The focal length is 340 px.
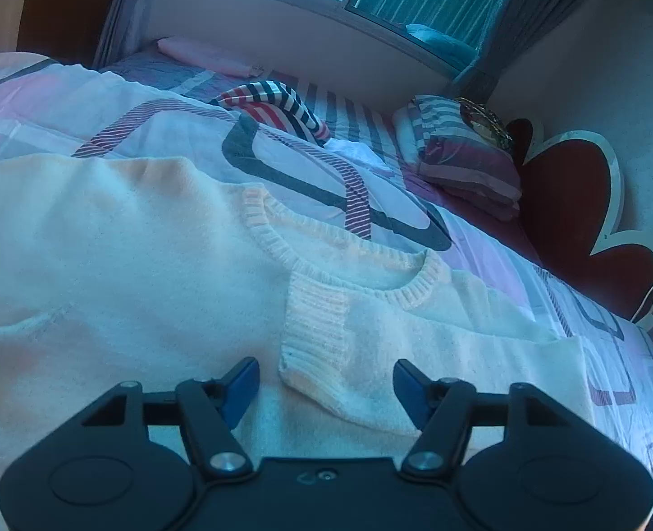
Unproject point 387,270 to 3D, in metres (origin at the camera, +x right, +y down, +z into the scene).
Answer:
(0.048, 0.004, 0.262)

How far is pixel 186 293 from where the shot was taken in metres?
0.17

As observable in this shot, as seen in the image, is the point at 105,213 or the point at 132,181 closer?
the point at 105,213

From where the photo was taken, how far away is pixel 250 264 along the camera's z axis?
200 millimetres

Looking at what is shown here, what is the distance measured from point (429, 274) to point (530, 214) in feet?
4.65

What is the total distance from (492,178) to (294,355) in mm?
1289

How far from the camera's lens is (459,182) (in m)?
1.21

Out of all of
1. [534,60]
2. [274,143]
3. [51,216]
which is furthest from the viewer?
[534,60]

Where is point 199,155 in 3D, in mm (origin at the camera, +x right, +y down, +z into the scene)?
(-109, -96, 265)

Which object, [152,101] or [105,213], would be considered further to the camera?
[152,101]

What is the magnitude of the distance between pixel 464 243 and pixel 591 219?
1141mm

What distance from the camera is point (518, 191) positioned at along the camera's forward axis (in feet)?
3.98

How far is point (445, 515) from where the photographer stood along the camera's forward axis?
0.04m

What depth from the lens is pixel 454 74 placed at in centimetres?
159.2

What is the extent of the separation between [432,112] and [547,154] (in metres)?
0.62

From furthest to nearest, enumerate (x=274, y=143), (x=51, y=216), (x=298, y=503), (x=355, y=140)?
(x=355, y=140), (x=274, y=143), (x=51, y=216), (x=298, y=503)

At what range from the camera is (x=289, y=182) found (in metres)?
0.29

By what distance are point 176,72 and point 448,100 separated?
4.016 ft

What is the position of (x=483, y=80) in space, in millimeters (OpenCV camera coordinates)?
(861, -1036, 1510)

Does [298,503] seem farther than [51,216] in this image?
No

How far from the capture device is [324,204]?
29.0 centimetres

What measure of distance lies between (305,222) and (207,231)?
80 millimetres

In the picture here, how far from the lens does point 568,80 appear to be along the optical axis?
4.345 feet
